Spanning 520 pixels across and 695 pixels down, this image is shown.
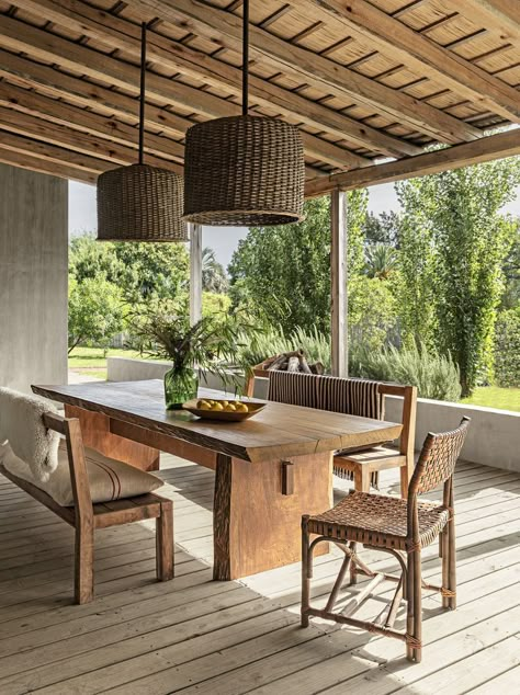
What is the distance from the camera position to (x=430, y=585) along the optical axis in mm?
2604

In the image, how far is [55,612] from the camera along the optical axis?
8.57 ft

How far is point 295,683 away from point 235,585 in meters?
0.81

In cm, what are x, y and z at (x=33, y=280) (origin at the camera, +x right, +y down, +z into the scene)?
(-265, -79, 782)

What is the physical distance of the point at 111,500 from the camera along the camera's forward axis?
289 cm

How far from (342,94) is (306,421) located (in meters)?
2.30

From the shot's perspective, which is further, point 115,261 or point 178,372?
point 115,261

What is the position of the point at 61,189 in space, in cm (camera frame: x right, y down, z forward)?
(-234, -187, 790)

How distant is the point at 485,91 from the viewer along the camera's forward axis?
157 inches

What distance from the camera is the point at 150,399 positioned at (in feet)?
12.8

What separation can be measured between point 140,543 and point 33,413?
100 cm

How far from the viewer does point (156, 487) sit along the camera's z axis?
3.03 metres

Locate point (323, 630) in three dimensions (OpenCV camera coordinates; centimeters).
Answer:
(23, 105, 247)

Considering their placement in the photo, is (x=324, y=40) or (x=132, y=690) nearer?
(x=132, y=690)

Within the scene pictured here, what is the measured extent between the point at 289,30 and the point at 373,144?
147cm

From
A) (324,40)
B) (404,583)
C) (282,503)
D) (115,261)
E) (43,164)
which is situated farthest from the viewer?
(115,261)

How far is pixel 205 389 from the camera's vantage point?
424 centimetres

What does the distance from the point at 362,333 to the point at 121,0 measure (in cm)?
764

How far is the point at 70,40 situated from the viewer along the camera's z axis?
448 centimetres

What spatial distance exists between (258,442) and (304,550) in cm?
44

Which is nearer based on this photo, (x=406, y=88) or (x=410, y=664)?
(x=410, y=664)

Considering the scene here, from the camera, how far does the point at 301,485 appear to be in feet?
10.6

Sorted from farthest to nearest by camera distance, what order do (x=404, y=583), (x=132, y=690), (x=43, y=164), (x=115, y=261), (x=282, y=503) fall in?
(x=115, y=261)
(x=43, y=164)
(x=282, y=503)
(x=404, y=583)
(x=132, y=690)
